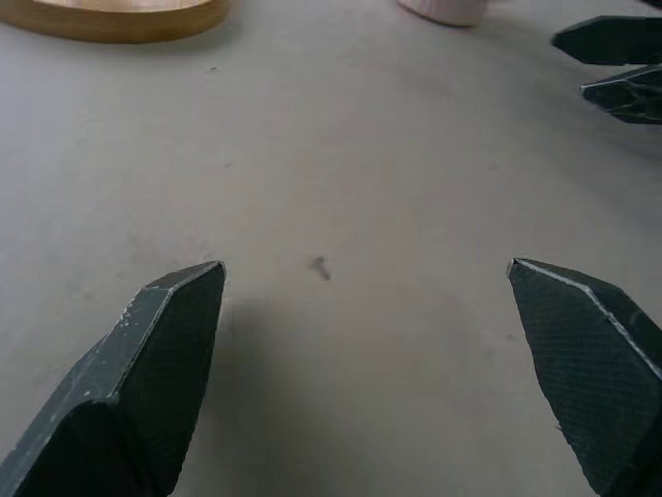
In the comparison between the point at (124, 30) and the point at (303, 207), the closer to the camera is the point at (303, 207).
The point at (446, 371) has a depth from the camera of 10.8 cm.
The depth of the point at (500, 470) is 9.5 cm.
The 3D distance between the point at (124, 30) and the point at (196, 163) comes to 8.8 cm.
